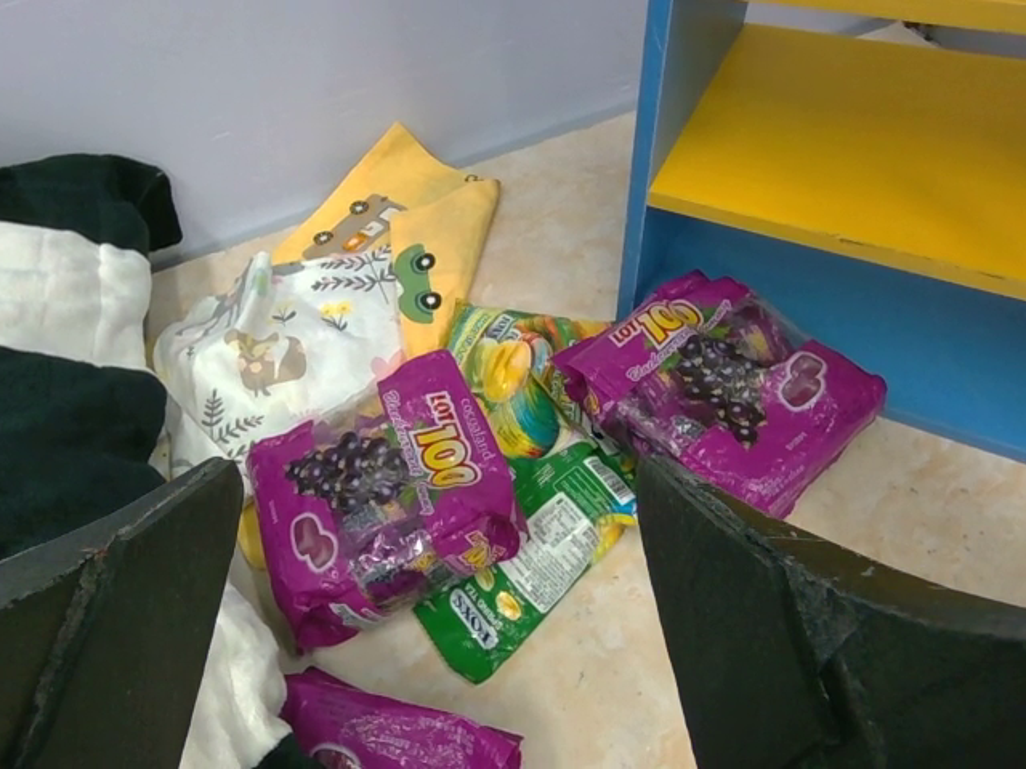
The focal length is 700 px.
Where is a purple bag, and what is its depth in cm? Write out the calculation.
Pixel: (390, 519)
Edges: (266, 556), (495, 441)
Size in pixels = sqrt((495 - 266)^2 + (556 - 441)^2) = 256 px
Real size: about 15.3 cm
Depth = focal length * real size / size in pixels = 700 * 15.3 / 256 = 41.8 cm
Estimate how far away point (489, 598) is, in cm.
42.8
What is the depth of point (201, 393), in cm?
52.6
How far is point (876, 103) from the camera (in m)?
0.444
